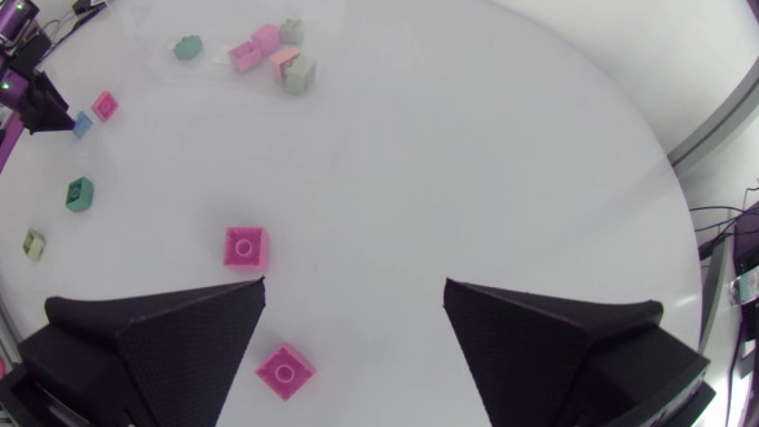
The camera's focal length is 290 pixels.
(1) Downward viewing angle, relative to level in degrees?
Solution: 66
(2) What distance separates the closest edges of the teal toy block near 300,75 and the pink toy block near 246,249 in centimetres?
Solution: 16.2
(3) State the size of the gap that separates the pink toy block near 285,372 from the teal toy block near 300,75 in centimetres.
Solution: 24.7
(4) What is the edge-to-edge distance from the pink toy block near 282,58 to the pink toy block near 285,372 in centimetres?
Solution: 26.0
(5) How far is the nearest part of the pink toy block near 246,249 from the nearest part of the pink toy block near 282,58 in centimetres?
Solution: 17.2
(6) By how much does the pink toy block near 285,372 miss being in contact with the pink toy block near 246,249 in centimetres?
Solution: 5.8
